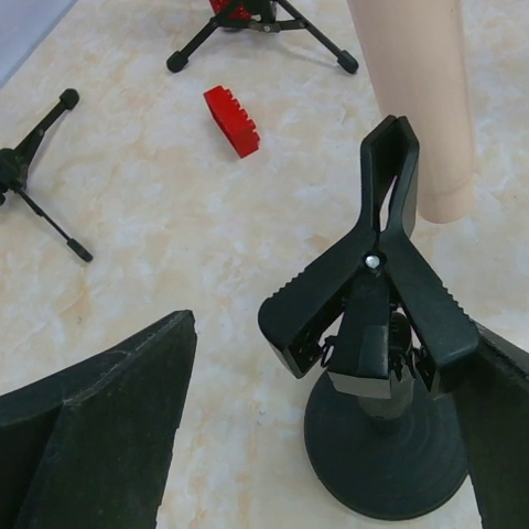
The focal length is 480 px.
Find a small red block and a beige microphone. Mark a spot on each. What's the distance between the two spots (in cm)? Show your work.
Small red block: pixel (234, 121), depth ~ 41.8 cm
Beige microphone: pixel (409, 32), depth ~ 13.7 cm
Gap across the image ~ 11.4 cm
Depth gap = 41.8 - 13.7 = 28.1 cm
Straight-line distance = sqrt(gap across the image**2 + depth gap**2) = sqrt(11.4**2 + 28.1**2) = 30.3 cm
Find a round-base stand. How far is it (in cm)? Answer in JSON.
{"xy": [390, 463], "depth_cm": 29.8}
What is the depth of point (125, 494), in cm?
9.8
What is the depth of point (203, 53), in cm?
51.3
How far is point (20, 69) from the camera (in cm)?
54.8
